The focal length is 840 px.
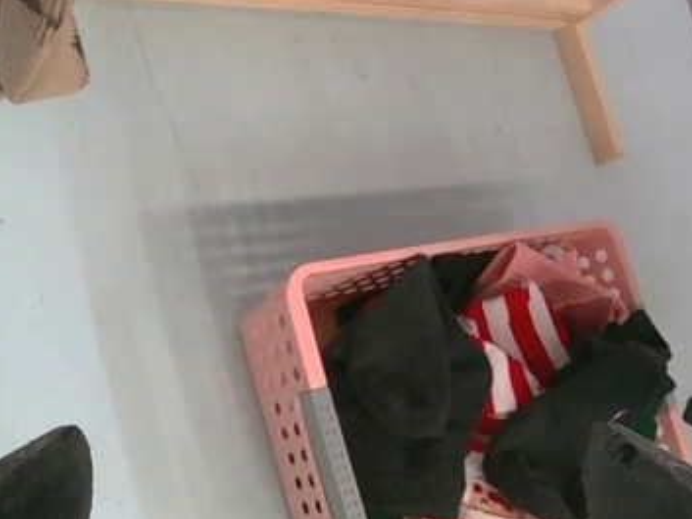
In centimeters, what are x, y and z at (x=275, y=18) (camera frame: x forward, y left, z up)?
(60.3, 4.9, 16.5)

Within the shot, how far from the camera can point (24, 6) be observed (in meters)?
0.284

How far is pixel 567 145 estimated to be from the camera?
2.473 ft

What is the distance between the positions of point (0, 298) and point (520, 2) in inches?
19.35

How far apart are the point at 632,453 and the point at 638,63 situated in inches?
31.71

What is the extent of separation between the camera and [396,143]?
0.633m

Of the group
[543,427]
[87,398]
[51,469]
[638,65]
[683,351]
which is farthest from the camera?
[638,65]

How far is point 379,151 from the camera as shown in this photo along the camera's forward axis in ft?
2.037

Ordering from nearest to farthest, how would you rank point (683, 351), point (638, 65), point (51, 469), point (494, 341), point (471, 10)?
point (51, 469) → point (494, 341) → point (471, 10) → point (683, 351) → point (638, 65)

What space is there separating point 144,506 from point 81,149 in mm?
204

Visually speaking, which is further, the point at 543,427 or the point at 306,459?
the point at 543,427

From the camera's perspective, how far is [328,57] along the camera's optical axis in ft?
2.036

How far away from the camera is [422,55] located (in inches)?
26.72

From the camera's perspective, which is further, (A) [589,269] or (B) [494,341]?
(A) [589,269]

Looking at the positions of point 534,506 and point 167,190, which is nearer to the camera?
point 534,506

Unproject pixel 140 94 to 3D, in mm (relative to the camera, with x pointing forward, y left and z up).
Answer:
(521, 124, 98)

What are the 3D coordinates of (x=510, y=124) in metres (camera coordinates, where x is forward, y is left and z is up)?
(0.717, -0.137, 0.111)

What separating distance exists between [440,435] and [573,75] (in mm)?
437

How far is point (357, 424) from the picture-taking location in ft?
1.525

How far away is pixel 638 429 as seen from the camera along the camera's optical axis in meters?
0.548

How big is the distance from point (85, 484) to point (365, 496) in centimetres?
32.7

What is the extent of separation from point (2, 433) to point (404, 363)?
0.709 ft

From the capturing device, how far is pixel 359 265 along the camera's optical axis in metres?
0.467
